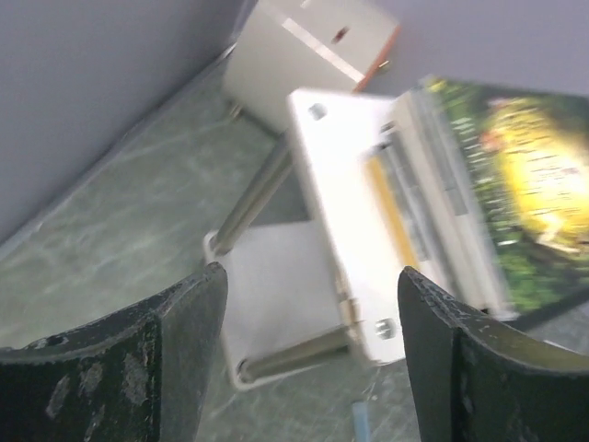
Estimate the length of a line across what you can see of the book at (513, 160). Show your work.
Actual span ≈ 15.1 cm
Edges: (485, 84), (567, 302)
Span in pixels = √((567 − 485)² + (302 − 84)²) = 233 px
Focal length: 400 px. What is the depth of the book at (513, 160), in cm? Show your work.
Depth = focal length × actual span / span in pixels = 400 × 15.1 / 233 = 25.9 cm
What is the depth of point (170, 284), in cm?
53.2
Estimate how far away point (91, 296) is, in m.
0.48
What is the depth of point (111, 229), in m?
0.53
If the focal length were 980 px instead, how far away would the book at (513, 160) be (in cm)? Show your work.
Depth = focal length × actual span / span in pixels = 980 × 15.1 / 233 = 63.5 cm
